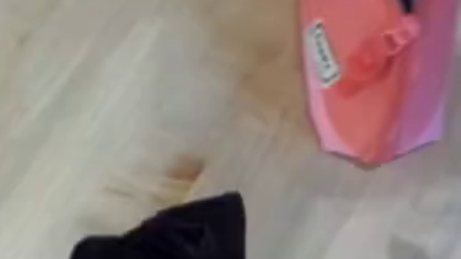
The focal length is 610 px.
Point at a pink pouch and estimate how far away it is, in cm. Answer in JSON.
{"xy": [378, 50], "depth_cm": 30.8}
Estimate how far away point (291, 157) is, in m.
0.383
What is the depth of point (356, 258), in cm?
36.9
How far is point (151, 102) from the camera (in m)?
0.389
